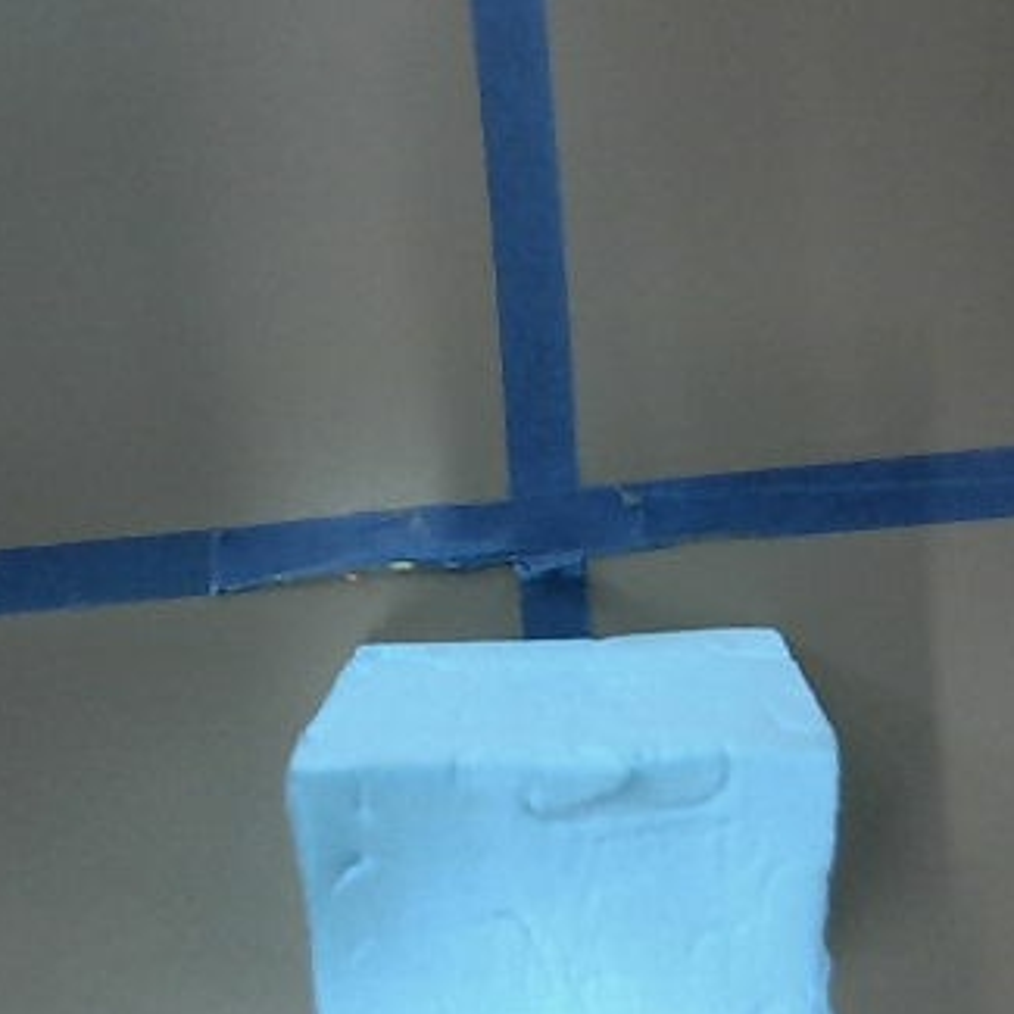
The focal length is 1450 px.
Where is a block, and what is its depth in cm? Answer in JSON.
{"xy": [566, 840], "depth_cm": 15.5}
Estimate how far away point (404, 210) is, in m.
0.205
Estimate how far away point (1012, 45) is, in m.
0.195
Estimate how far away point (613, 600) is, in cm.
21.0
